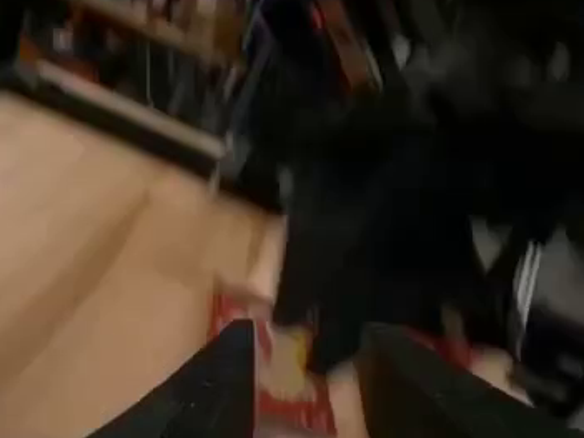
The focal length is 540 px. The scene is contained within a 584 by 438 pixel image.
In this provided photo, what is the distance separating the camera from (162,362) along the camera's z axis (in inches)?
14.95

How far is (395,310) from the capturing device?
20.8 cm

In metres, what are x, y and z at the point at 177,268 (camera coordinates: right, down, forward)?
(-0.109, 0.047, 0.502)

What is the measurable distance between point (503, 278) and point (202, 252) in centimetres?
42.4

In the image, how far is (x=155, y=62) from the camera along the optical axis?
3.018 metres

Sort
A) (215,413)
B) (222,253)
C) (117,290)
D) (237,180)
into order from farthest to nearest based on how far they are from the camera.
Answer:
(237,180) → (222,253) → (117,290) → (215,413)

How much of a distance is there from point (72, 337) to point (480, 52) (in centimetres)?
30.4

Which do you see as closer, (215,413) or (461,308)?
(215,413)

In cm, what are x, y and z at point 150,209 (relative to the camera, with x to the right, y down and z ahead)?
(-15.7, -1.1, 58.8)

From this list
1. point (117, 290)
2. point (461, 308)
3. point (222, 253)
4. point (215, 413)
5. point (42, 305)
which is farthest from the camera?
point (222, 253)

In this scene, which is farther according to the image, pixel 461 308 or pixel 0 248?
pixel 0 248

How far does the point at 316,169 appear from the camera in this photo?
19.7 cm

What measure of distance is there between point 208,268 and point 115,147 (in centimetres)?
26.6

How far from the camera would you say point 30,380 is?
12.23 inches

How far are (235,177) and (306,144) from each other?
1.784 ft

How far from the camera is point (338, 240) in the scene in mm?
189

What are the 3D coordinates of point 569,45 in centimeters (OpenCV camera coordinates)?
(10.9, -6.8, 22.1)

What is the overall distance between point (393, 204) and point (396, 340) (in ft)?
0.364

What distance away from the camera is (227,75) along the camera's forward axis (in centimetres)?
299.7

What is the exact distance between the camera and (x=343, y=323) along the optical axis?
19.4 centimetres

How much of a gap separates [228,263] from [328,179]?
0.378m

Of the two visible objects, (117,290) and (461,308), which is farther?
(117,290)

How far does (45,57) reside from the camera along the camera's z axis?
8.404 feet
